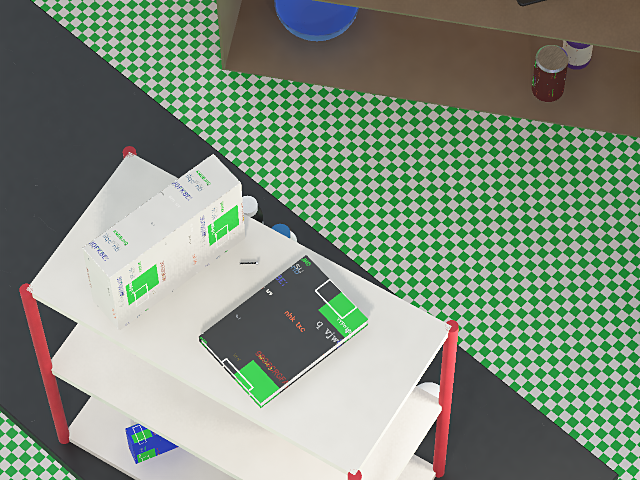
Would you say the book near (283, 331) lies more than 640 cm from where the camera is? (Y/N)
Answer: N.
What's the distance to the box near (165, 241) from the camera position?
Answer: Around 300 cm.
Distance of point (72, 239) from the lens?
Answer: Around 316 cm.
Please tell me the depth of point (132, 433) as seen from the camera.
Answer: Around 347 cm.
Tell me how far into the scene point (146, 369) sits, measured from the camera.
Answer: Around 333 cm.
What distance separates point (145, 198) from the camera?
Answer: Around 319 cm.
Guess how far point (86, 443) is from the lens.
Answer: Around 354 cm.
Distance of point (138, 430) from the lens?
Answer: Around 347 cm.
